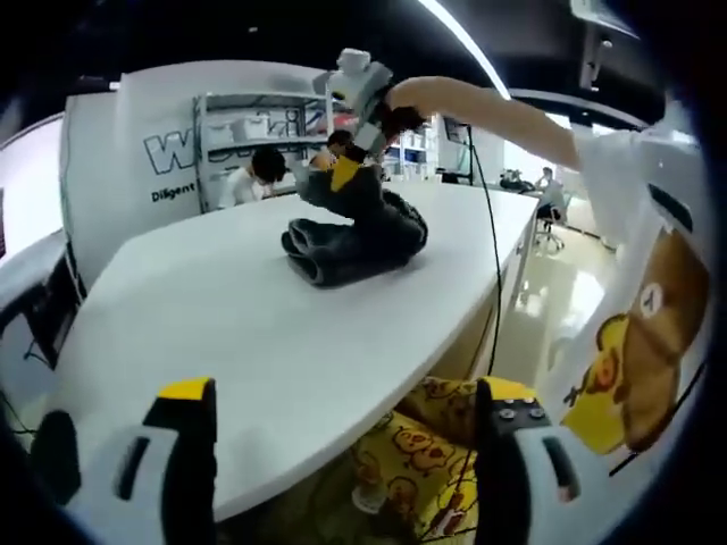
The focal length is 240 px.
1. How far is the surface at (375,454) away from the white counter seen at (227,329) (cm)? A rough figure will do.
32 cm
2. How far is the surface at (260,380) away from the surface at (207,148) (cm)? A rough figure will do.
278 cm
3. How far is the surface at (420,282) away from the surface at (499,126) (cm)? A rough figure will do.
24 cm
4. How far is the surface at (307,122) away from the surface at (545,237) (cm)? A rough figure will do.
441 cm
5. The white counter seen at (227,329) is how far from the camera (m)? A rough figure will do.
0.21 m
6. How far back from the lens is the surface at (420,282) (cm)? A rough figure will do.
29 cm
